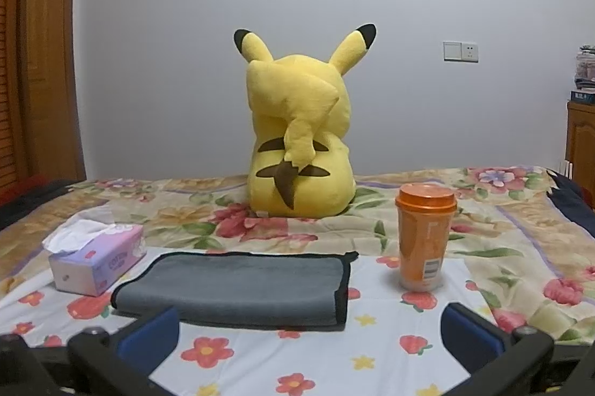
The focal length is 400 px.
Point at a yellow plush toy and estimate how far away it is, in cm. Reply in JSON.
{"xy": [299, 105], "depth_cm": 77.0}
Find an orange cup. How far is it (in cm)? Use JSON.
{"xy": [427, 207], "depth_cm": 47.8}
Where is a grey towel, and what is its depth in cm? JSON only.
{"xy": [234, 289], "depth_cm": 50.7}
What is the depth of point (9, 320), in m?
0.418
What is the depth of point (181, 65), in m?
1.759
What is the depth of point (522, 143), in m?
1.751
